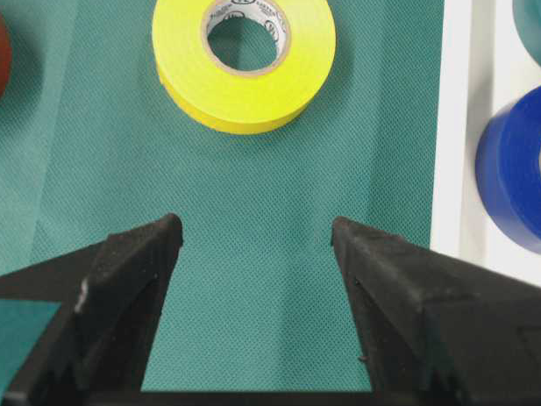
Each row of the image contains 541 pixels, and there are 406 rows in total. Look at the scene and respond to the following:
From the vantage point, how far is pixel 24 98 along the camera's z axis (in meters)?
0.23

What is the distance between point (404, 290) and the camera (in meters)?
0.10

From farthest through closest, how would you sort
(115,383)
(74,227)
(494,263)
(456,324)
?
(494,263)
(74,227)
(115,383)
(456,324)

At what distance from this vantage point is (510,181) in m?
0.23

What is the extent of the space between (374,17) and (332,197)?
8.5 cm

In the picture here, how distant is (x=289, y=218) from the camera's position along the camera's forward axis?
0.24 metres

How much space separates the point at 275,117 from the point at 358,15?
0.07 metres

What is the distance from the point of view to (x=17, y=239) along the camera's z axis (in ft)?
0.73

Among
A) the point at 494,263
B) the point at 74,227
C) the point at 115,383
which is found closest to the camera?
the point at 115,383

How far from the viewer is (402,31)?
0.26 meters

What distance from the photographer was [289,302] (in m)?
0.23

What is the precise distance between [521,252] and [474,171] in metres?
0.04

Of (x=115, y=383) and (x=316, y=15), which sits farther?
(x=316, y=15)

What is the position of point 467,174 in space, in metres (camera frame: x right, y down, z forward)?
(0.087, -0.012, 0.251)

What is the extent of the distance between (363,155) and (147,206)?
0.10 m

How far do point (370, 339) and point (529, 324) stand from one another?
0.157 ft

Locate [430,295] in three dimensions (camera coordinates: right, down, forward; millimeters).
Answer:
(26, 15, 91)

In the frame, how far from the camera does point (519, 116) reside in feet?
0.78

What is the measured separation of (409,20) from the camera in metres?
0.26

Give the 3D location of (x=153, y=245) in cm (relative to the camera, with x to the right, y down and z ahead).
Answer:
(-2.6, 0.9, 12.8)

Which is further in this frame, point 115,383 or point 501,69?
point 501,69

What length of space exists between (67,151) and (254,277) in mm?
92
